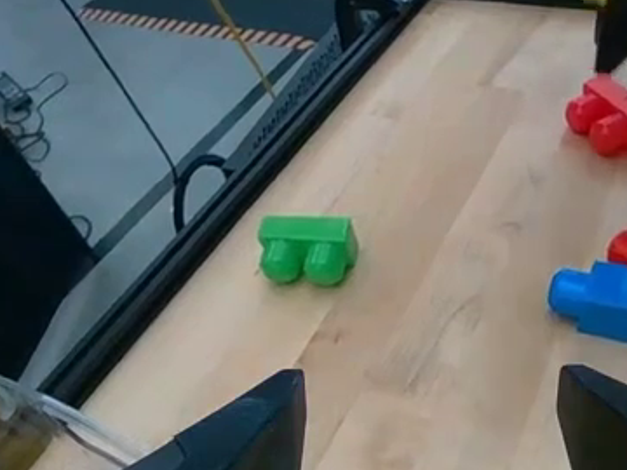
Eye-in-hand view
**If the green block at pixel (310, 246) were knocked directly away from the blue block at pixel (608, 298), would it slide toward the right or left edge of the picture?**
Left

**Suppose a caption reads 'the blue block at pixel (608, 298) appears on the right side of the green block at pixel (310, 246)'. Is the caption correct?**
Yes

